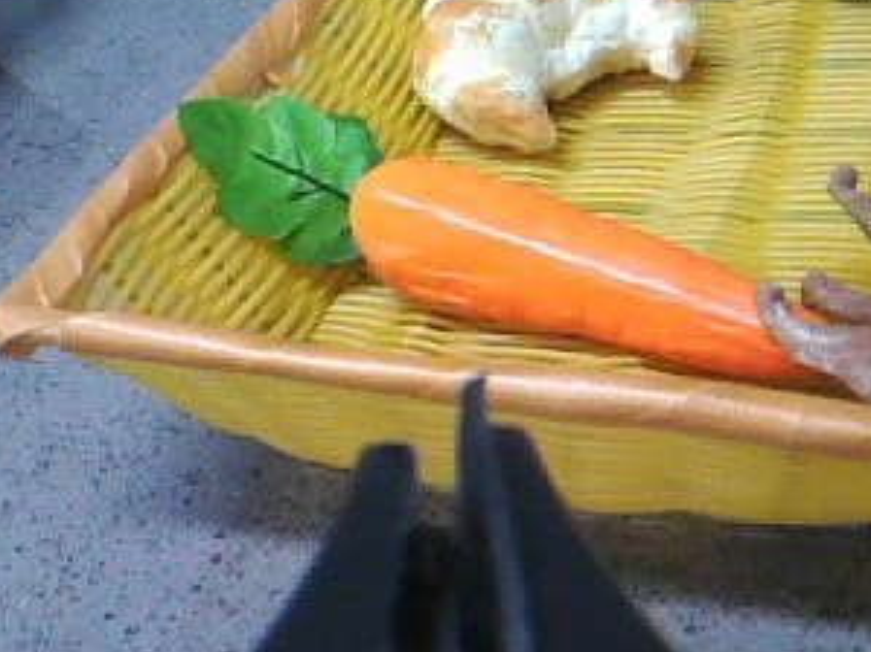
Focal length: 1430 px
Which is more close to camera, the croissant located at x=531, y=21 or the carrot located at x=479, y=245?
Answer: The carrot
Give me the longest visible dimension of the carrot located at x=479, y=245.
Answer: Approximately 4.5 inches
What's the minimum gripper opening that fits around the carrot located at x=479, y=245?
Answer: Approximately 1.3 inches
